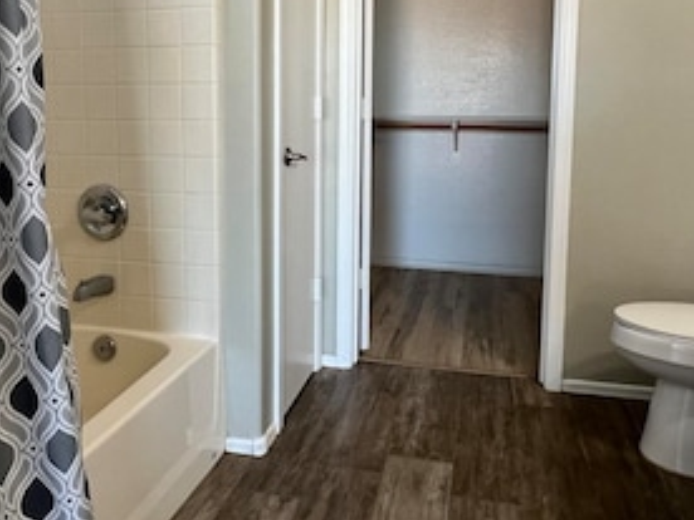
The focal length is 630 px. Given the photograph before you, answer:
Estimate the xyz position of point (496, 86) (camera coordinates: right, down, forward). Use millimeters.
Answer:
(885, -1064, 3713)

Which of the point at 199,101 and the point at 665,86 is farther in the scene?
the point at 665,86

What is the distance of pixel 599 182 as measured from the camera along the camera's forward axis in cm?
230

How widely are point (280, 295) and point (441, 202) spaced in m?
2.13

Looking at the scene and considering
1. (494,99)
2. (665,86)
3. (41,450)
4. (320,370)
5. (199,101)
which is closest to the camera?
(41,450)

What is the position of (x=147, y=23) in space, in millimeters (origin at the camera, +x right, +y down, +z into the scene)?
(-585, -697, 1741)

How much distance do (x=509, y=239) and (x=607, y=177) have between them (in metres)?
1.66

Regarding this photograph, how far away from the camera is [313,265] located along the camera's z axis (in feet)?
7.83

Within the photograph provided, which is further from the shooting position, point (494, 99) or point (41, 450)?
point (494, 99)

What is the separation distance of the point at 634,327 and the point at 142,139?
5.07ft

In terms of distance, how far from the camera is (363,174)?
2501 mm

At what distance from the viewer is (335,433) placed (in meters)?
2.16

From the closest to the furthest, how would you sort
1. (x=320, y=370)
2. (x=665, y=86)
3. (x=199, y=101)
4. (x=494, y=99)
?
(x=199, y=101)
(x=665, y=86)
(x=320, y=370)
(x=494, y=99)

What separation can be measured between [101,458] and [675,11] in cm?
219

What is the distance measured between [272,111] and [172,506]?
1.10 m

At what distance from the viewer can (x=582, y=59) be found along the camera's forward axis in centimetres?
220

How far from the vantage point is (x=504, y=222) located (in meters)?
3.92

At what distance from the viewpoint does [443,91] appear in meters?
3.78

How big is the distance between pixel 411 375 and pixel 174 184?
1.27 meters

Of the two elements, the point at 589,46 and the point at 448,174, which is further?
the point at 448,174

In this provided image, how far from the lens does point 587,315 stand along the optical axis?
242 cm

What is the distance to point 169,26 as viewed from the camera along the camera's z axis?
67.8 inches

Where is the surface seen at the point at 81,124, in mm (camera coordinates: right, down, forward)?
(-822, -430, 1881)
